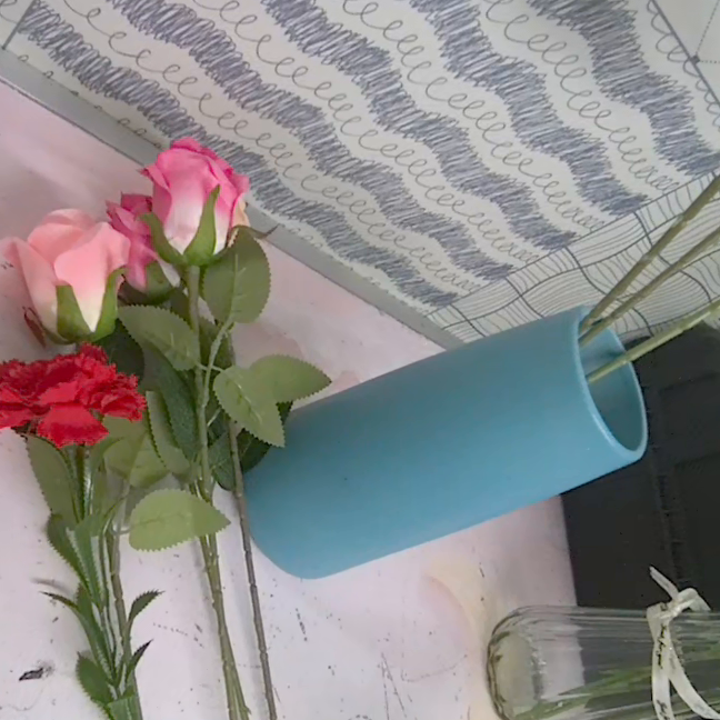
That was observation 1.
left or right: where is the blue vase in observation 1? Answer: right
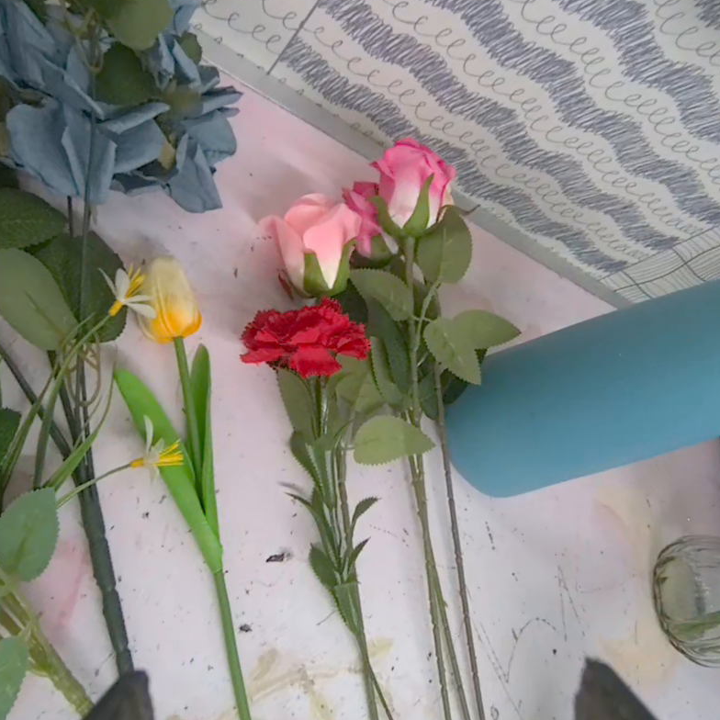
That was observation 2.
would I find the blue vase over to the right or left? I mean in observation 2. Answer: right
